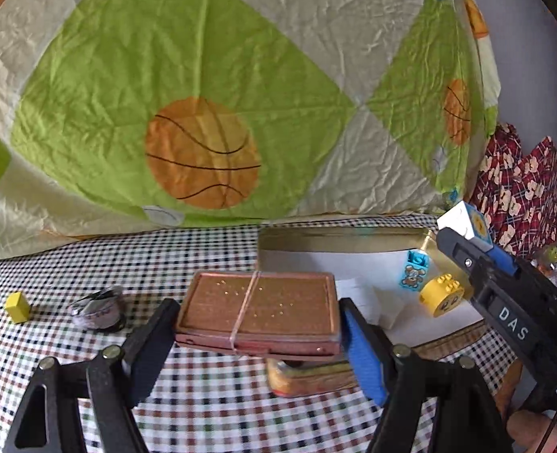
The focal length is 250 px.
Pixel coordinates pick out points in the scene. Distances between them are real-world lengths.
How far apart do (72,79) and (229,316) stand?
0.331 metres

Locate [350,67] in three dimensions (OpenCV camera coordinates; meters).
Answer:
(0.113, -0.240, 0.307)

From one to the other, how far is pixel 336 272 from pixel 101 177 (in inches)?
13.51

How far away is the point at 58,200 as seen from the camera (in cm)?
26.4

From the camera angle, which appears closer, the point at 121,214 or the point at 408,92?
the point at 121,214

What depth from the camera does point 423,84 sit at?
0.358 metres

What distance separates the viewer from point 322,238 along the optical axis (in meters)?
0.333

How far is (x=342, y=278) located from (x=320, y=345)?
0.753 ft

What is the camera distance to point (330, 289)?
0.110 meters

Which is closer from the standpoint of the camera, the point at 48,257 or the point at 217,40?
the point at 217,40

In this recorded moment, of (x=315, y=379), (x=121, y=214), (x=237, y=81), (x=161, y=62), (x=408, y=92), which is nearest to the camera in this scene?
(x=315, y=379)

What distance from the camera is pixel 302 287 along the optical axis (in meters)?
0.112

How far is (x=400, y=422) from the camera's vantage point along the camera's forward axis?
0.138 ft

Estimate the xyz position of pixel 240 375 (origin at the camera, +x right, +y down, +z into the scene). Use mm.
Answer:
(-31, 130, 185)

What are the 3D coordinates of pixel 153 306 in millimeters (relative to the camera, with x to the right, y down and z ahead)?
(-138, 89, 240)

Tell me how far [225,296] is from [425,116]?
49.7 cm

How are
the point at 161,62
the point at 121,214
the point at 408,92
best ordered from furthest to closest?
the point at 408,92, the point at 121,214, the point at 161,62

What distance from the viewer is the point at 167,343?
0.285ft

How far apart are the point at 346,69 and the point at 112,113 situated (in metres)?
0.329

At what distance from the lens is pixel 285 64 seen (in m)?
0.278

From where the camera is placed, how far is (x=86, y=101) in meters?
0.207

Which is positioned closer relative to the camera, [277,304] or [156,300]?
[277,304]

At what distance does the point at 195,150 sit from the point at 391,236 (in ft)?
1.006
